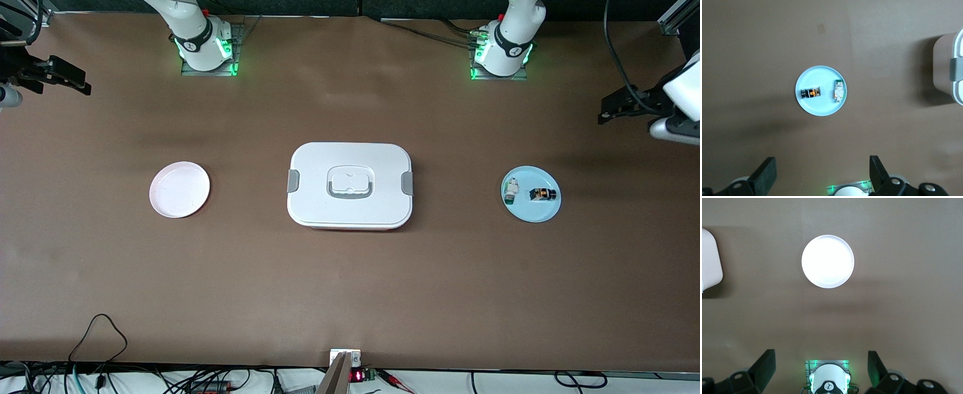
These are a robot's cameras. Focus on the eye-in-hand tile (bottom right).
How far must the jaws travel forward to reach the level of the white plate at 828,261?
Options: 42.6 cm | 103.9 cm | 66.5 cm | 162.3 cm
Answer:
42.6 cm
Up or down in my own frame, to aim at the white plate at 828,261?
Options: down | up
Answer:
up
